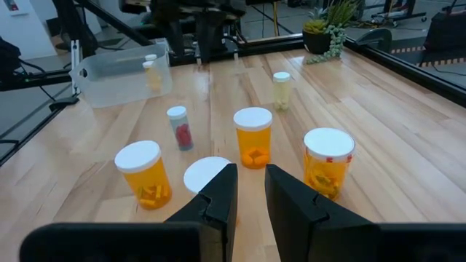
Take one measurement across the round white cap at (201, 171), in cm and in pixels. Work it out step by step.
Physical span ≈ 3.9 cm
Endpoints: (186, 186), (218, 156)
Span in pixels = √((218 − 186)² + (186 − 156)²) = 44 px
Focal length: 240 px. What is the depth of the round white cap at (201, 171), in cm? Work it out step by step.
Depth = focal length × physical span / span in pixels = 240 × 3.9 / 44 = 21.3 cm
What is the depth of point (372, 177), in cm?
26.9
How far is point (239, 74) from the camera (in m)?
0.584
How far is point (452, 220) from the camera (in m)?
0.217
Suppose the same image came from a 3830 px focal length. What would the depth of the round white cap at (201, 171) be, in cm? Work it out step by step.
Depth = focal length × physical span / span in pixels = 3830 × 3.9 / 44 = 339.5 cm
